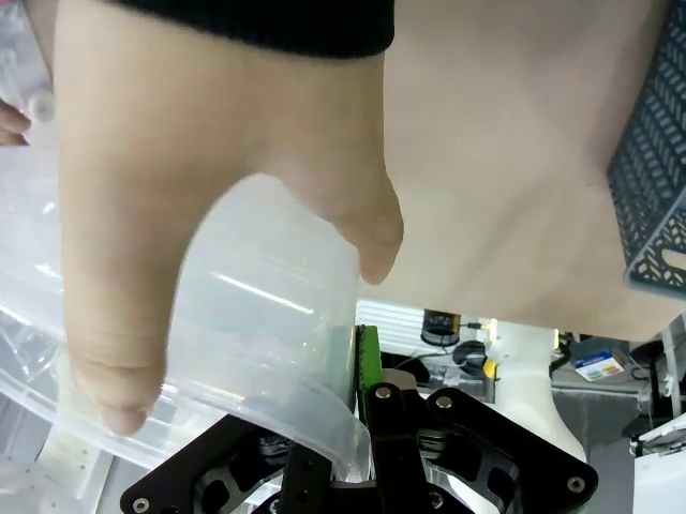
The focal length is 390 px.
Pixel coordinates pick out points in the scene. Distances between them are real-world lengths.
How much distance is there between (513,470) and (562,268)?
44.6cm

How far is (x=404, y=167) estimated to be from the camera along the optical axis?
0.389m

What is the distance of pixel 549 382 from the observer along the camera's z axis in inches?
24.53

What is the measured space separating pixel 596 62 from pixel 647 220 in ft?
0.449

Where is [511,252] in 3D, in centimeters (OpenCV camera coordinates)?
(20.8, -1.6, 45.0)

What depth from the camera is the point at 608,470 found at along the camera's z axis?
2.007 meters

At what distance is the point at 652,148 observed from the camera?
0.233 m

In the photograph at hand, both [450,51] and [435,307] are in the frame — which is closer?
[450,51]

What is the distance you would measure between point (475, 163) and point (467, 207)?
61 millimetres

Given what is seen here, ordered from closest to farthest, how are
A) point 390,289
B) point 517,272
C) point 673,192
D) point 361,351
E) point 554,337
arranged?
point 361,351 → point 673,192 → point 517,272 → point 390,289 → point 554,337

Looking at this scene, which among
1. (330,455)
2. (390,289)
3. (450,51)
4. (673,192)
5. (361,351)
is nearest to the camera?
(330,455)

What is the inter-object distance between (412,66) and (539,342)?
1.871 ft

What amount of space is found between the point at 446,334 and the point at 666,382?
1316 mm

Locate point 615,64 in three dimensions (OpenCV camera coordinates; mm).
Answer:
(230, -169, 238)

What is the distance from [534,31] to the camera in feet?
0.799

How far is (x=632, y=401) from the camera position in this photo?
2475 millimetres

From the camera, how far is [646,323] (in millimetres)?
496

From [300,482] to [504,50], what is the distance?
324 millimetres

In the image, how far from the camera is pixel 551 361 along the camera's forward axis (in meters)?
0.691

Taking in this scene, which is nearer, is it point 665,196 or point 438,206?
point 665,196

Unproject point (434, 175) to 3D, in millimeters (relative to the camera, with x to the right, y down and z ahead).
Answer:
(94, -93, 387)

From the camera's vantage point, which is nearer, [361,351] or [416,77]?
[361,351]

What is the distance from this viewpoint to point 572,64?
0.832 feet
